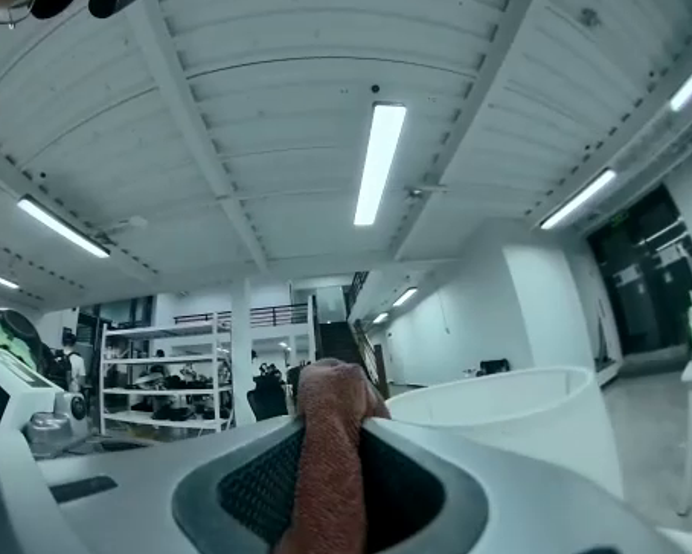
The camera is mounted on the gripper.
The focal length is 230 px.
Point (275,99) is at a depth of 1.40 m.
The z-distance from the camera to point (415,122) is 1.70 m.
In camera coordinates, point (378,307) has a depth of 5.24 m.
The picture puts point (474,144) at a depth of 1.91 m.
